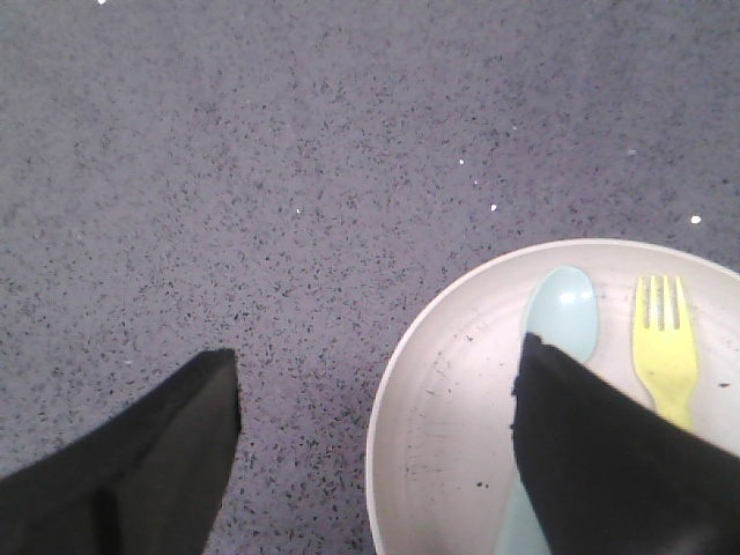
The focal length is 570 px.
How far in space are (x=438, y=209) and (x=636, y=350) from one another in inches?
4.87

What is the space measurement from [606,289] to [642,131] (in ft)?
0.36

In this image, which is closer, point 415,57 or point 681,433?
point 681,433

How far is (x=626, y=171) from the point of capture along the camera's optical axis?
0.32m

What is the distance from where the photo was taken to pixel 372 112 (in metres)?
0.37

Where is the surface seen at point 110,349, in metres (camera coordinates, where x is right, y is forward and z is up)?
(-0.140, 0.306, -0.053)

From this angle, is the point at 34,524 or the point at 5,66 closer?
the point at 34,524

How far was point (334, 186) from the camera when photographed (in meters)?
0.34

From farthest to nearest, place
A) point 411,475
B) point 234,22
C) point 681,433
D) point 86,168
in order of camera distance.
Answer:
point 234,22
point 86,168
point 411,475
point 681,433

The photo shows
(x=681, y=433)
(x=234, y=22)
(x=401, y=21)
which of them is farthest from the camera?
(x=234, y=22)

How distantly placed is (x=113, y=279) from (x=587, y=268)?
10.23 inches

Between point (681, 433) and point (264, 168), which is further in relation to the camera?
point (264, 168)

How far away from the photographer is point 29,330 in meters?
0.32

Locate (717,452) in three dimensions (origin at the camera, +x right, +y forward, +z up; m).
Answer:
(0.045, 0.075, -0.026)

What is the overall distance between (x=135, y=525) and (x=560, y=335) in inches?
8.84

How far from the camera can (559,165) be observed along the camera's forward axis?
1.062ft

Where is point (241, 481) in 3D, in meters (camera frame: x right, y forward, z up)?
(-0.060, 0.262, -0.105)

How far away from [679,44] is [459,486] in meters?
0.30

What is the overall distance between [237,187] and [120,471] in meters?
0.29

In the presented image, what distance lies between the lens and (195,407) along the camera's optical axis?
9.2 cm

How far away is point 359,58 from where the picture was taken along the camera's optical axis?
39.7cm

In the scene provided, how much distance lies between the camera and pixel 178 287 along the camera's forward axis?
0.32m

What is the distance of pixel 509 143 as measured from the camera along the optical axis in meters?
0.34
